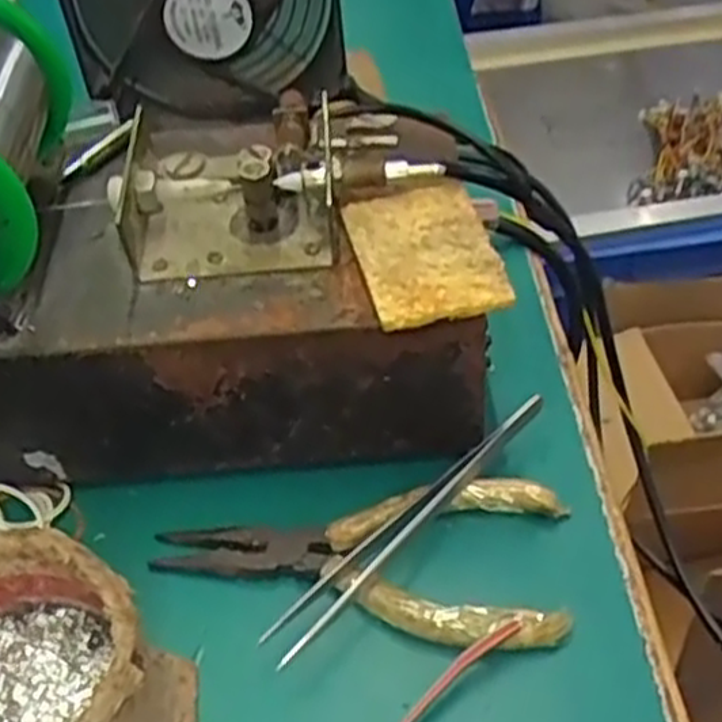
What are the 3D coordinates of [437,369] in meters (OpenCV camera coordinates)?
(0.024, 0.003, 0.303)

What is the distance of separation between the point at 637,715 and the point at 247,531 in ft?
0.438

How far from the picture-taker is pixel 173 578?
31.3 centimetres

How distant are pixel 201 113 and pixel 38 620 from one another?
280mm

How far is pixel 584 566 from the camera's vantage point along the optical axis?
307mm

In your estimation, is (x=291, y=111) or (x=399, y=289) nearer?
(x=399, y=289)

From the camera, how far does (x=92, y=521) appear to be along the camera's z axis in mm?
331

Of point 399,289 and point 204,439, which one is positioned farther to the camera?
point 204,439

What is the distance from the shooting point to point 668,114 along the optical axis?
3.626 ft

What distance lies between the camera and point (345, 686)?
286mm

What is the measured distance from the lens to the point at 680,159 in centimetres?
101.7

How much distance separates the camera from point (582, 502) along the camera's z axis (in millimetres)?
323

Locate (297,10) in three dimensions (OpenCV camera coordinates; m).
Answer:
(-0.029, -0.165, 0.462)

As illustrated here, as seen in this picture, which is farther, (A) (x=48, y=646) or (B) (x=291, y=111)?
(B) (x=291, y=111)

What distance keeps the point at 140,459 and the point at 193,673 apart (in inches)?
3.02

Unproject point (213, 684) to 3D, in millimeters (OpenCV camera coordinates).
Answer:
(-44, 96, 288)

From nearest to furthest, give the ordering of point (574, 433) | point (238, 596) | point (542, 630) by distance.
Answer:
point (542, 630)
point (238, 596)
point (574, 433)

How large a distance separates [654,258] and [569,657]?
2.527 ft

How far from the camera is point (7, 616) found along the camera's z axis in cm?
30.3

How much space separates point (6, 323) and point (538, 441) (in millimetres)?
178

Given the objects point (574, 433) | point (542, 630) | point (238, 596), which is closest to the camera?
point (542, 630)

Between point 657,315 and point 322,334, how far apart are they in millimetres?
708

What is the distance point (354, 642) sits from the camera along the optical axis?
29.6 cm
